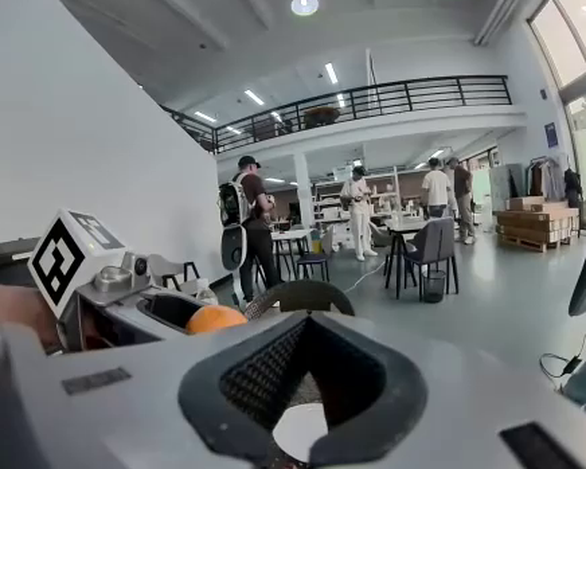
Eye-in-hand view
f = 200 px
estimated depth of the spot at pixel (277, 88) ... 5.4 m
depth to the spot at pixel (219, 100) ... 5.5 m
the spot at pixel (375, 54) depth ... 3.5 m
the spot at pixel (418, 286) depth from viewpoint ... 2.1 m
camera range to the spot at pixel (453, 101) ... 3.1 m
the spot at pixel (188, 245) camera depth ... 2.4 m
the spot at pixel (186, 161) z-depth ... 2.5 m
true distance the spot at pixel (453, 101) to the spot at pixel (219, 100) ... 6.5 m
